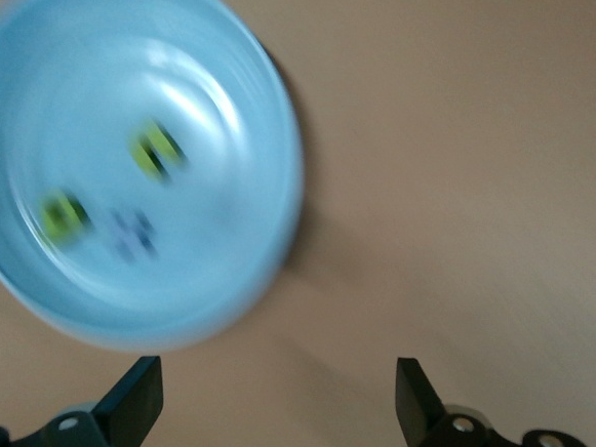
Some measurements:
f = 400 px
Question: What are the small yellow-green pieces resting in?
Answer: A light blue round dish

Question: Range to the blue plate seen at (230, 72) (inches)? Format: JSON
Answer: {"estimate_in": 8.2}

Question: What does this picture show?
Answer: It shows a light blue dish holding a few small coloured pieces on a tan surface, with black gripper fingers at the bottom edge.

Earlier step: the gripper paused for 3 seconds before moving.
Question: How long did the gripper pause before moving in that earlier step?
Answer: 3 seconds

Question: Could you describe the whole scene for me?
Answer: A shiny light blue round dish sits on a plain tan surface, with two small yellow-green pieces and a small darker blue piece in it. The dish and its contents look blurred. Two black gripper fingers reach in from the bottom of the view.

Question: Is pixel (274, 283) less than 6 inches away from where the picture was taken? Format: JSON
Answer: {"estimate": false}

